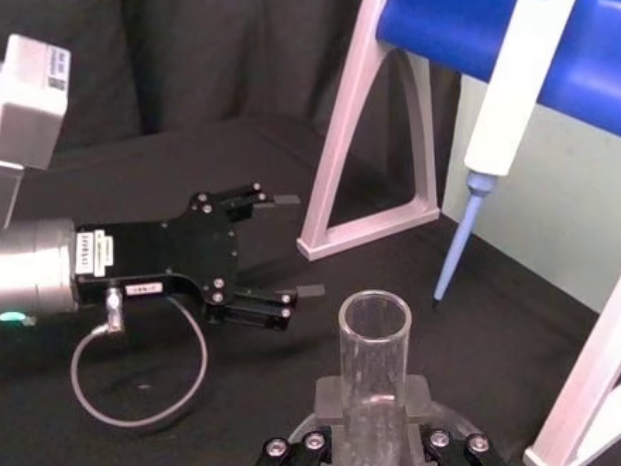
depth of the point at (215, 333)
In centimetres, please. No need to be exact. 45
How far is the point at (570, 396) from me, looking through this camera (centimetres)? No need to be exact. 33
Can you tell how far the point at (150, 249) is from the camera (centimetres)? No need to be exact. 35
